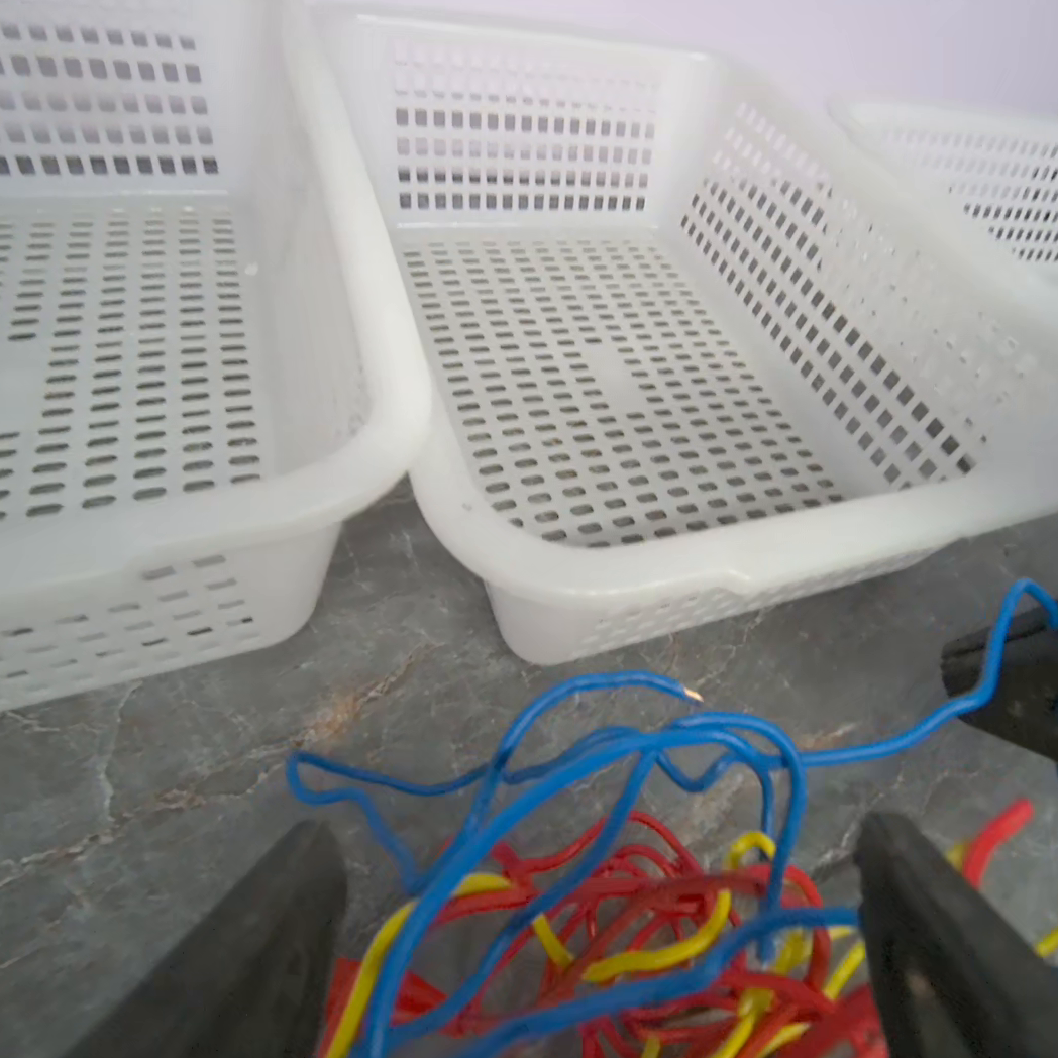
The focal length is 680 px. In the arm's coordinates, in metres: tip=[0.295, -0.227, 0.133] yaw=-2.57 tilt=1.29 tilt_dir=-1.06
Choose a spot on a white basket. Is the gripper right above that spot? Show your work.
White basket: at (19, 387)
Spot straight below the gripper: (489, 1033)
Gap right in the image ≈ -0.204 m
Gap up in the image ≈ 0.185 m
Image right, in the arm's axes = (cos(yaw), sin(yaw)) = (cos(-2.57), sin(-2.57)) = (-0.841, -0.541)
Image up, in the arm's axes = (-sin(yaw), cos(yaw)) = (0.541, -0.841)
Move = gap right × image right + gap up × image up = -0.204 × (-0.841, -0.541) + 0.185 × (0.541, -0.841) = (0.272, -0.045) m
New position = tip + move = (0.295, -0.227) + (0.272, -0.045) = (0.567, -0.272) m
Length of the move = √(0.272² + (-0.045)²) = 0.276 m
Lined up (within 0.02 m)? 0.276 ≥ 0.02, so no
